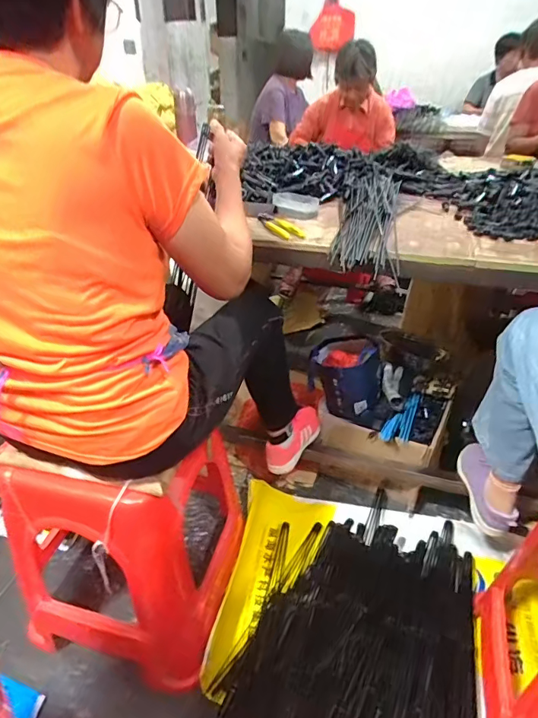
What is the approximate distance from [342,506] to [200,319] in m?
0.845

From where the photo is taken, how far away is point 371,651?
879 millimetres

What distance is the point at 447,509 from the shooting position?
1.225m

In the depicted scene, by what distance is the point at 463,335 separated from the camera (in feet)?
5.292

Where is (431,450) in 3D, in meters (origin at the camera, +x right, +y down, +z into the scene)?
(0.407, 0.230, 1.116)

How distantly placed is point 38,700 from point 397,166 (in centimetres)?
157.4

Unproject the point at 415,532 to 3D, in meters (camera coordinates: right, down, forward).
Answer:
(0.384, 0.456, 1.168)

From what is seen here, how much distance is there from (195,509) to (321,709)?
578 millimetres

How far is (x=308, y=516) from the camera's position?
1.223 metres

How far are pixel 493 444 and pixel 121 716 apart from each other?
2.908ft

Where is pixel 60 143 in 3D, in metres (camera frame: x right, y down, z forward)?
(-0.211, -0.218, 0.450)

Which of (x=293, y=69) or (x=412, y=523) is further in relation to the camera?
(x=293, y=69)

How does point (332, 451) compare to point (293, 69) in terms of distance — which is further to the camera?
point (293, 69)

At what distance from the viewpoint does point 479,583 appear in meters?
1.054

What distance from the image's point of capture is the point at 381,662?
2.835 feet

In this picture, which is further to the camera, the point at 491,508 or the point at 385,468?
the point at 385,468

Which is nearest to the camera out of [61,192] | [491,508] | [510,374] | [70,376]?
[61,192]

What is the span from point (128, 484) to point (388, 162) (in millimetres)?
1180

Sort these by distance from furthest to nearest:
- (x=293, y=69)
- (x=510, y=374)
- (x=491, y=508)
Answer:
(x=293, y=69)
(x=491, y=508)
(x=510, y=374)

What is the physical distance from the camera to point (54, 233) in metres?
0.488

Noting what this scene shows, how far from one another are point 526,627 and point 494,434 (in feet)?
1.461

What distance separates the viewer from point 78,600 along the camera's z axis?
982 millimetres

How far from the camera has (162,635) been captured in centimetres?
83.1
